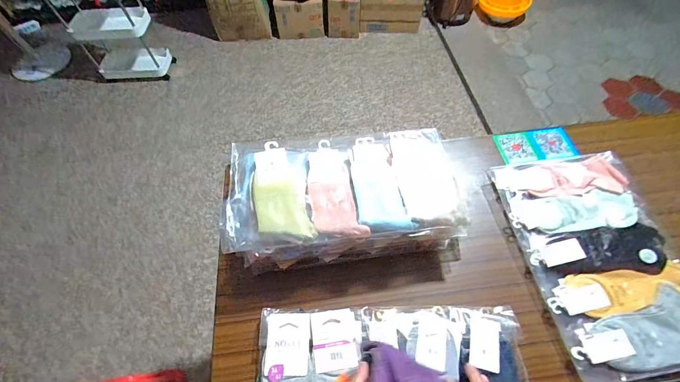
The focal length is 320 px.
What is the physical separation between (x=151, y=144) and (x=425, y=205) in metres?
1.742

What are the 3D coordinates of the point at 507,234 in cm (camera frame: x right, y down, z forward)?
(34.3, 8.9, 65.5)

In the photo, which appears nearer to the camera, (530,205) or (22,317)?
(530,205)

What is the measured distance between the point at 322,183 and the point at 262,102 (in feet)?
4.851

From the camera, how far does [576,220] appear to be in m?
0.625

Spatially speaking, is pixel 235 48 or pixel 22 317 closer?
pixel 22 317

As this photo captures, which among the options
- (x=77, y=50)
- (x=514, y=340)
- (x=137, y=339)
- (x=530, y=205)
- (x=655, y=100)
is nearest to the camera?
(x=514, y=340)

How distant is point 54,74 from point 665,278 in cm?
305.1

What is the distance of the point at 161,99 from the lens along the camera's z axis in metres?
1.945

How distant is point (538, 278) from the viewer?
591 mm

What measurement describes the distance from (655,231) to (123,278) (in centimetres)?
176.2

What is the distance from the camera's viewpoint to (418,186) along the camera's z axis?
59.1 centimetres

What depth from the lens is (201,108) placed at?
1.907 metres

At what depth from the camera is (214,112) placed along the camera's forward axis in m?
1.883

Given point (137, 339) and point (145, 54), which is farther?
point (145, 54)

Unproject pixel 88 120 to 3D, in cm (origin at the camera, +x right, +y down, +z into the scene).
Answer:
(-150.4, -42.2, 191.6)

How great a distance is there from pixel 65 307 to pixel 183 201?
633mm

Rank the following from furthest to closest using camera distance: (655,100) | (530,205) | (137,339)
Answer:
1. (655,100)
2. (137,339)
3. (530,205)

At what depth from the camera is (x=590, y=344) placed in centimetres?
53.3

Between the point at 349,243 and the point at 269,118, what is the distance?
1.433 m

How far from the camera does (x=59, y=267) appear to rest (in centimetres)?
145.8

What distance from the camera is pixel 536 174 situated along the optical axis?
26.90 inches

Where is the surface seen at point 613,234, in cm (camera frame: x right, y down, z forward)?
(51.1, 8.1, 59.9)
